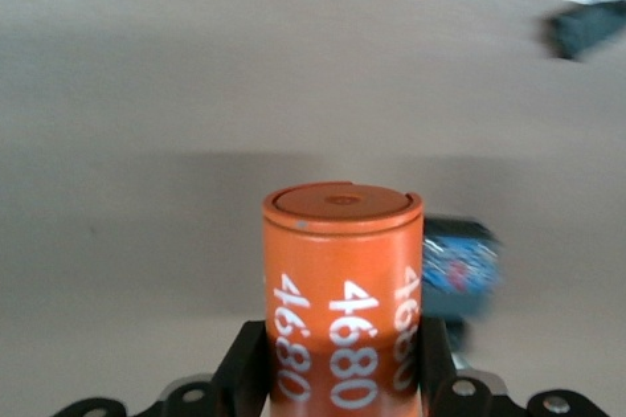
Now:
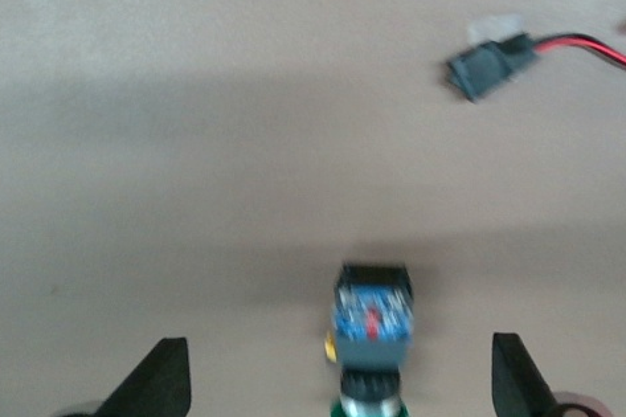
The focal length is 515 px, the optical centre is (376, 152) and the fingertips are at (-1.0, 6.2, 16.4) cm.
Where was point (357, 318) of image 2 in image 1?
[445, 268]
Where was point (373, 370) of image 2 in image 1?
[451, 321]
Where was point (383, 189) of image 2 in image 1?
[469, 142]
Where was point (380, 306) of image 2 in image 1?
[469, 257]
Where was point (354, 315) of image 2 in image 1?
[440, 265]
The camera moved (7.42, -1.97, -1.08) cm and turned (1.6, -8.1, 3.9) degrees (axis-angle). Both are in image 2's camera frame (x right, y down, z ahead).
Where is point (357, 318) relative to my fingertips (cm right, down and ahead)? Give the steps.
Match in image 1: (445, 268)
Lens distortion: small
Without the rotation = (445, 268) rotated by (-1.6, 8.1, -3.9) degrees = (530, 279)
Parallax in x = 530 − 357 = 173 px
Pixels from centre = 530 − 376 = 154 px
Depth = (focal length × move right − pixels from centre × move ahead) / parallax = (515 × 7.42 − 154 × (-1.08)) / 173 = (3821.3 − (-166.32)) / 173 = 3987.62 / 173 = 23.0 cm
Right of the camera = (x − centre x) × depth / focal length = (357 − 376) × 23.0 / 515 = -0.8 cm
Down from the camera = (y − centre y) × depth / focal length = (318 − 152) × 23.0 / 515 = 7.4 cm
From the fingertips = (right, down, depth) − fingertips = (-0.8, 7.4, 23.0) − (-1.0, 6.2, 16.4) = (0.2, 1.2, 6.6) cm
Between the fingers? no
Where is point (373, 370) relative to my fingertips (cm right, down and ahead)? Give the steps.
Match in image 1: (451, 321)
Lens distortion: small
Without the rotation = (451, 321) rotated by (-1.6, 8.1, -3.9) degrees = (541, 335)
Parallax in x = 541 − 373 = 168 px
Pixels from centre = 541 − 376 = 165 px
Depth = (focal length × move right − pixels from centre × move ahead) / parallax = (515 × 7.42 − 165 × (-1.08)) / 168 = (3821.3 − (-178.2)) / 168 = 3999.5 / 168 = 23.8 cm
Right of the camera = (x − centre x) × depth / focal length = (373 − 376) × 23.8 / 515 = -0.1 cm
Down from the camera = (y − centre y) × depth / focal length = (370 − 152) × 23.8 / 515 = 10.1 cm
From the fingertips = (right, down, depth) − fingertips = (-0.1, 10.1, 23.8) − (-1.0, 6.2, 16.4) = (0.9, 3.9, 7.4) cm
Between the fingers? no
